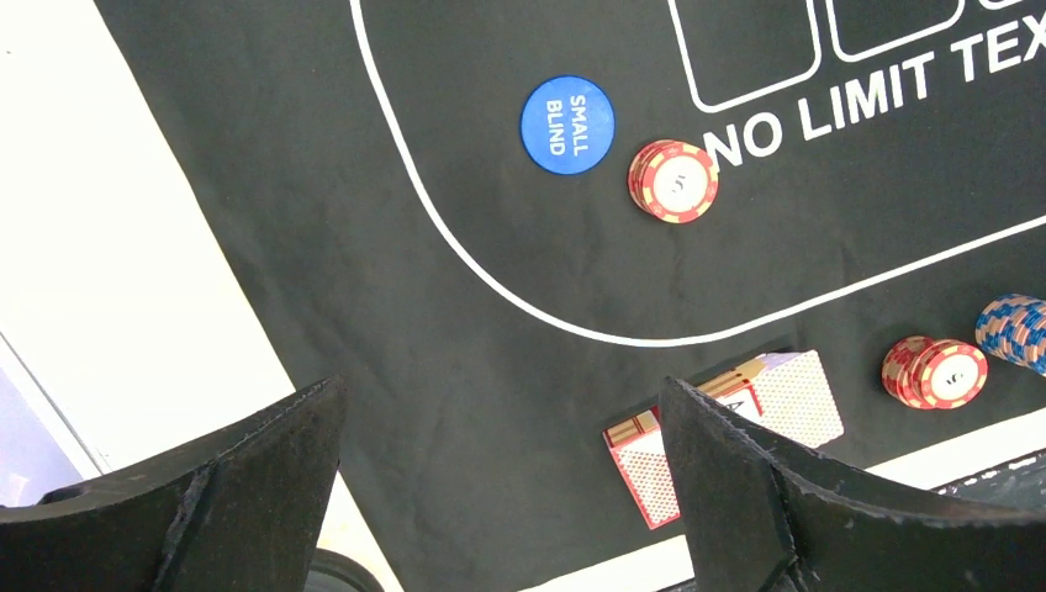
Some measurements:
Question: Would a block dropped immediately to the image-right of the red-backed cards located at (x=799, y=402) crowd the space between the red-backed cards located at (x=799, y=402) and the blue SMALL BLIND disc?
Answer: No

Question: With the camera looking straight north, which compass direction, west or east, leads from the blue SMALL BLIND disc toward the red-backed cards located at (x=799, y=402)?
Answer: East

